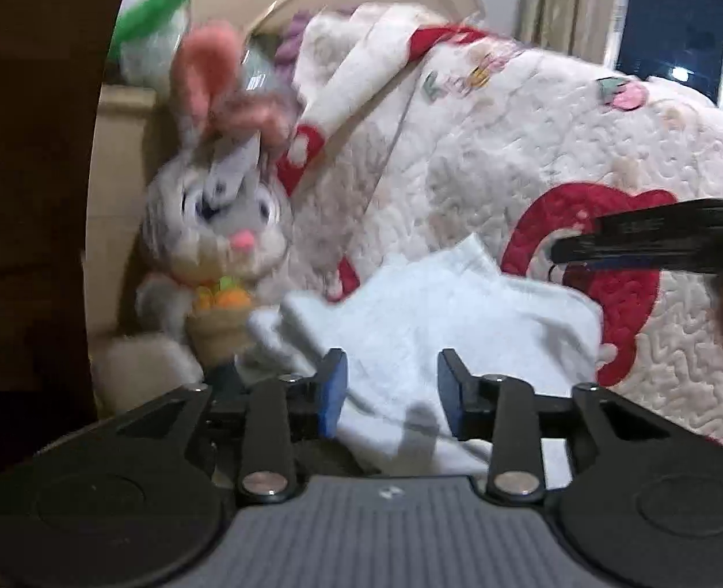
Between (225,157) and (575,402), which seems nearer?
(575,402)

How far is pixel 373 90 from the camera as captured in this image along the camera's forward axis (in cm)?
56.1

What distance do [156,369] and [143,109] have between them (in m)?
0.313

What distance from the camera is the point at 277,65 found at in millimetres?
660

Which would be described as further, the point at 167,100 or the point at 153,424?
the point at 167,100

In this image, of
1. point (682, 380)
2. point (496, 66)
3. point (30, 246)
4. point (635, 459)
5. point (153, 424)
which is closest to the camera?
point (635, 459)

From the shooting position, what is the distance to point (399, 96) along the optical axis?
55.4 centimetres

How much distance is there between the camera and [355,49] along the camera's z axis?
0.571 meters

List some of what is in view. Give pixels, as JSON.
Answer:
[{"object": "white garment", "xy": [441, 318]}, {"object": "dark window", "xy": [717, 18]}]

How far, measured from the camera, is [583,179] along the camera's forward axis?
0.441 metres

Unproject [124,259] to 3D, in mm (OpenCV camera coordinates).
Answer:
(-309, -39, 494)

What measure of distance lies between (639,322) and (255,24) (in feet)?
3.009

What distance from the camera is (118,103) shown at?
0.407m

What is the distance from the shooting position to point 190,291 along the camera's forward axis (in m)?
0.430

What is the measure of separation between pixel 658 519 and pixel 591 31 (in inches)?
100.15

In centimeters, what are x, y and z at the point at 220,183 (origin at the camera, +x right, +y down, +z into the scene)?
(-15.2, -11.6, 43.0)

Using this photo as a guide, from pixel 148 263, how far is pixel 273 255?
0.151 m

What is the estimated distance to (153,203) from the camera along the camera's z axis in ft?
1.425
